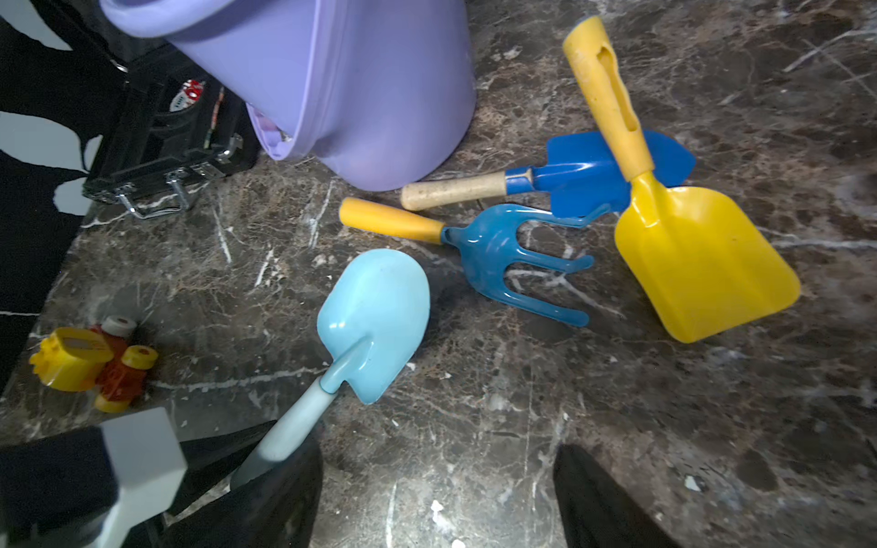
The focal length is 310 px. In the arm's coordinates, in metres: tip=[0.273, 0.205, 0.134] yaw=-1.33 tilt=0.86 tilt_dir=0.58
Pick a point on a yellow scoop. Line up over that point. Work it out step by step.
Yellow scoop: pixel (714, 276)
Spot straight below the gripper: (503, 425)
Offset right in the image ≈ 0.130 m
Offset up in the image ≈ 0.081 m
Image right, in the arm's axes = (cos(yaw), sin(yaw)) = (cos(-1.33), sin(-1.33)) = (0.238, -0.971)
Image up, in the arm's axes = (-sin(yaw), cos(yaw)) = (0.971, 0.238)
Move = offset right · image right + offset up · image up = 0.130 · (0.238, -0.971) + 0.081 · (0.971, 0.238) = (0.110, -0.107) m
Target = tip + move = (0.273, 0.205) + (0.110, -0.107) = (0.383, 0.098) m
Length of the move = √(0.110² + (-0.107)²) = 0.153 m
Lined up before moving (within 0.02 m)? 0.153 ≥ 0.02, so no
